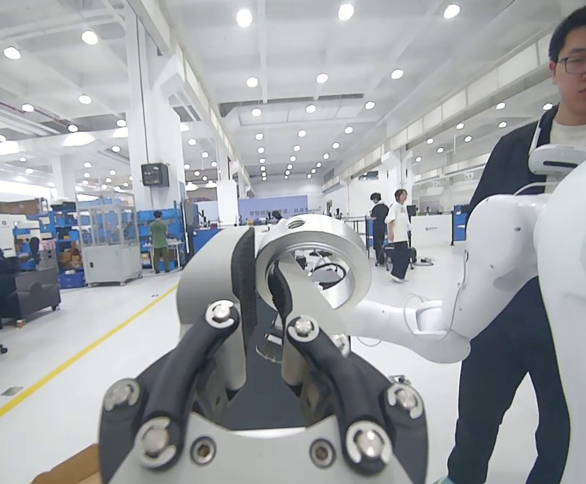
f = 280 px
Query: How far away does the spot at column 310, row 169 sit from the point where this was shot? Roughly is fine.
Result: ~8.2 m
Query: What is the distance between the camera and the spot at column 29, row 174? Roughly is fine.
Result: ~6.4 m
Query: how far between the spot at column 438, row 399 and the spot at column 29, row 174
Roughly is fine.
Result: ~9.4 m
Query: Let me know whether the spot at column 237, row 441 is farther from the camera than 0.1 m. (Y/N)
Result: N
